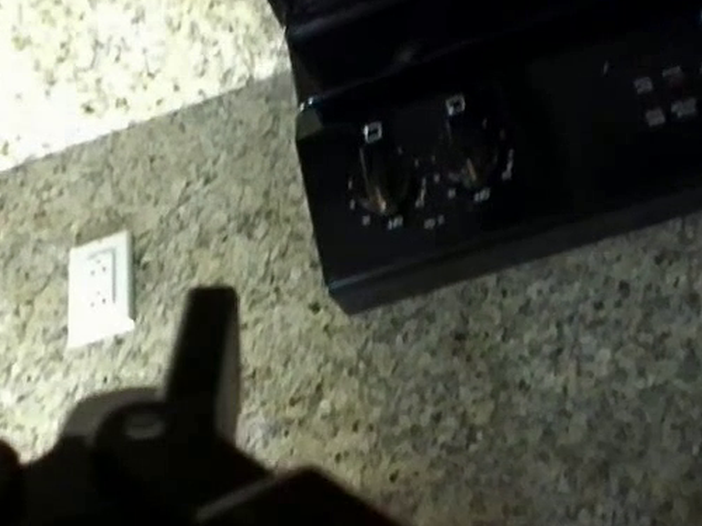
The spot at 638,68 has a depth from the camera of 828 mm.
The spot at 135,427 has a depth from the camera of 114 mm.
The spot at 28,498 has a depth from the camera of 109 mm.
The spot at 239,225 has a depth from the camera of 1001 mm.
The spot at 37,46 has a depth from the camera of 1023 mm.
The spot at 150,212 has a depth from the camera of 1047 mm.
